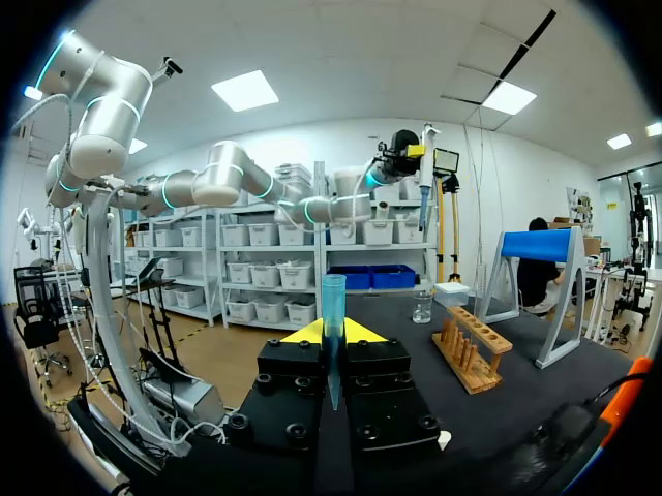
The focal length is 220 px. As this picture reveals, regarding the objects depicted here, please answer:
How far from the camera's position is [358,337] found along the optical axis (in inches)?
3.74

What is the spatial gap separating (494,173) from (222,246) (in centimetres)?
369.4

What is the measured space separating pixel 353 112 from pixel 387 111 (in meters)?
0.442

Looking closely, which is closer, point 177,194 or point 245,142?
point 177,194

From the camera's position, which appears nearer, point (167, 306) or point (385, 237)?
point (385, 237)

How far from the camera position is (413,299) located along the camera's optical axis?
0.861 m

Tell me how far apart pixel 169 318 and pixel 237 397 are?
0.747 m

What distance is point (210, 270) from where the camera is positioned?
2572mm

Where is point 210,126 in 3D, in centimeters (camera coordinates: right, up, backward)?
(-177.7, 163.6, -242.6)

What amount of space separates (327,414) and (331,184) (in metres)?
2.528

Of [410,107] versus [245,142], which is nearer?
[410,107]

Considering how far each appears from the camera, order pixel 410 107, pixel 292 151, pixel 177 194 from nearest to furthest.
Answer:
pixel 177 194 → pixel 410 107 → pixel 292 151

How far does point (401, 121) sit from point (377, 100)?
1.784ft

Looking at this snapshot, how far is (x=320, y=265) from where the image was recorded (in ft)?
6.896

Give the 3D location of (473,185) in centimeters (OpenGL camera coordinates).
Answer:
(184.7, 74.7, -243.5)

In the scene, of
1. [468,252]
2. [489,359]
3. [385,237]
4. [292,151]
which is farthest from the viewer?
[292,151]

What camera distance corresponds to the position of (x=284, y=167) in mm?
2144

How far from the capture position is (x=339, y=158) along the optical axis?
2625mm

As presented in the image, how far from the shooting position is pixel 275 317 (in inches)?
85.03

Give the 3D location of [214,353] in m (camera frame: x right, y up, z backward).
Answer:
(-1.103, -1.032, -1.581)

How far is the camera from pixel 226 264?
8.472ft

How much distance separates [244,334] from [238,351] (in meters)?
0.410

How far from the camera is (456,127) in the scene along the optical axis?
245.5 centimetres
